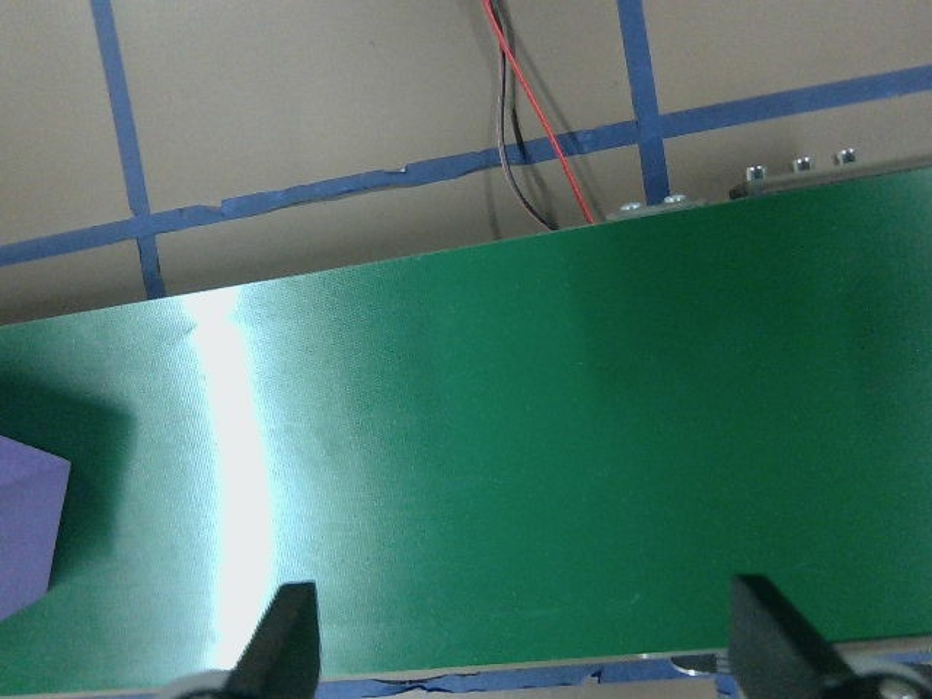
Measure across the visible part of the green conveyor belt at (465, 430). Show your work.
True size ~ 14.7 cm
Edges: (453, 252), (482, 663)
Size in the image = sqrt((482 - 453)**2 + (663 - 252)**2) = 412 px
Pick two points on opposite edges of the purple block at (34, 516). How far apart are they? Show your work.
True size ~ 6.1 cm
Edges: (34, 449), (34, 600)
Size in the image = 600 - 449 = 151 px
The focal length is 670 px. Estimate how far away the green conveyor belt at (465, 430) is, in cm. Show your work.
Distance from the camera = focal length * true size / size in the image = 670 * 14.7 / 412 = 23.9 cm
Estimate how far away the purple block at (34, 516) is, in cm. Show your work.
Distance from the camera = focal length * true size / size in the image = 670 * 6.1 / 151 = 27.1 cm
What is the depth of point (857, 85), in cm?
27.0
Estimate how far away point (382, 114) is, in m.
0.299
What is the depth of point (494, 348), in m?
0.232
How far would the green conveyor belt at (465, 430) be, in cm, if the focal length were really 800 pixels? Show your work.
Distance from the camera = focal length * true size / size in the image = 800 * 14.7 / 412 = 28.5 cm
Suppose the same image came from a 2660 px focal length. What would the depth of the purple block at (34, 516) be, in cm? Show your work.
Distance from the camera = focal length * true size / size in the image = 2660 * 6.1 / 151 = 107.5 cm
